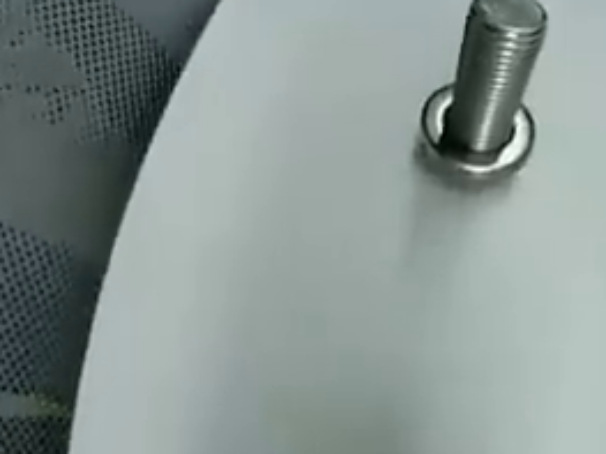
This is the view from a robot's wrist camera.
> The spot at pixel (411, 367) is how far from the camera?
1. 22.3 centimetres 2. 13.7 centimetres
2
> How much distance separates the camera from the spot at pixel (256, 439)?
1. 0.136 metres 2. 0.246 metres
1
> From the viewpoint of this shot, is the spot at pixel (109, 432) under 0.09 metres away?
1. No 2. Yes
1
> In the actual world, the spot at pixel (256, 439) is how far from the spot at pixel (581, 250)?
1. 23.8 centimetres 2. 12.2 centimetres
2
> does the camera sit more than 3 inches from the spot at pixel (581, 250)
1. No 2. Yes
2
